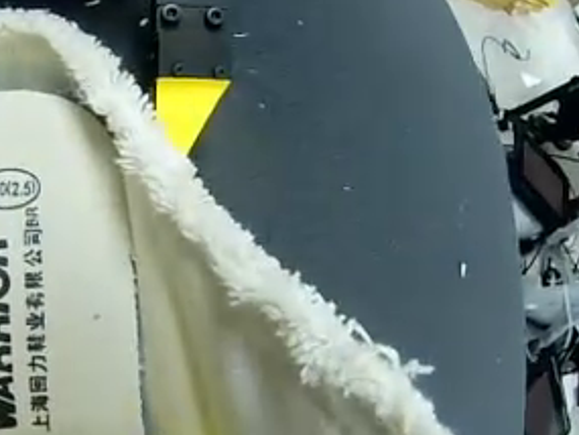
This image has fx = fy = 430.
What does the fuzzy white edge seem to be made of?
It seems to be made of frayed fabric or fleece.
Identify whichever of the surface at [39, 27] and the surface at [506, 301] lies farther from the camera. Reply in plain English.
The surface at [506, 301].
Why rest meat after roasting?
Resting lets the juices settle so the meat stays moist when it is cut.
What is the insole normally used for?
It lines the inside of a shoe to cushion the foot.
What's the distance to the insole near [7, 314] from the camera position? Reply in plain English.
The camera is 3.1 inches from the insole near [7, 314].
Please tell me the depth of the surface at [13, 72] as seen from the camera. Reply in plain English.
About 3.6 inches from the camera.
Tell me the distance between the camera and the surface at [397, 25]. Reply in plain English.
It's 8.4 inches away.
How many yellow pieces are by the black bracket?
There is one yellow piece.
